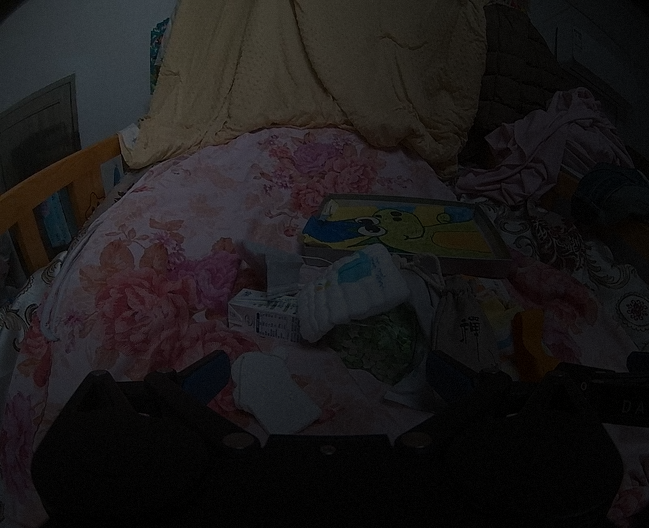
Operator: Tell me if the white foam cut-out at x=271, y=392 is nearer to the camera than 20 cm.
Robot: no
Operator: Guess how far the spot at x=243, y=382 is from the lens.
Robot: 27.2 cm
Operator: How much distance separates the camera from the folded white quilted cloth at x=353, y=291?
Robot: 30.9 cm
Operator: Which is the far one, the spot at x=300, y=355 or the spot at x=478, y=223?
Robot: the spot at x=478, y=223
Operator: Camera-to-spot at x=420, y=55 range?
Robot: 84.5 cm
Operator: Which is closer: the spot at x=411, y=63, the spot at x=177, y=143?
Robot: the spot at x=177, y=143
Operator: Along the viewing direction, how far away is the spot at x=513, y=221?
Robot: 57.3 cm
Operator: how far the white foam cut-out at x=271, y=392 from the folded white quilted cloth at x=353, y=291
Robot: 12.9 cm
